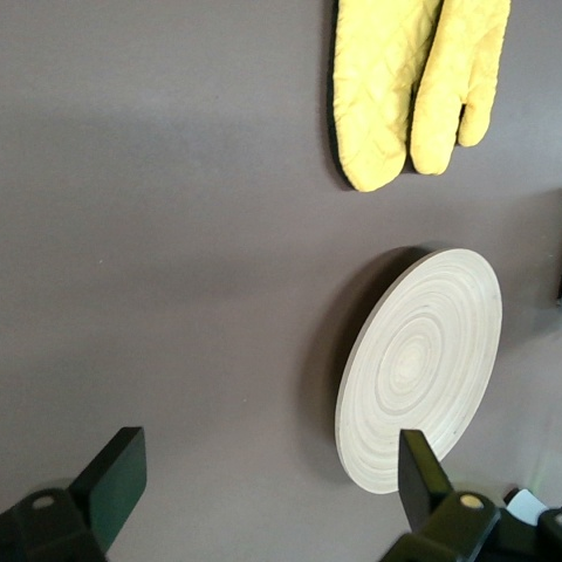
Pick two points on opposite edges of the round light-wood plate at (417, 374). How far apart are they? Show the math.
True size ≈ 29.0 cm
Edges: (361, 485), (477, 253)
Size in the image = √((477 − 361)² + (485 − 253)²) = 259 px
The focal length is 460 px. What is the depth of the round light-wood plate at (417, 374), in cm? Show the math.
Distance = focal length × true size ÷ size in the image = 460 × 29.0 ÷ 259 = 51.5 cm
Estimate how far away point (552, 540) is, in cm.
9.3
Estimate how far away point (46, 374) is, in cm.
29.2
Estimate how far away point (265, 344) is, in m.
0.41
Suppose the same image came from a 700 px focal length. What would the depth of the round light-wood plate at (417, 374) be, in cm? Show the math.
Distance = focal length × true size ÷ size in the image = 700 × 29.0 ÷ 259 = 78.4 cm
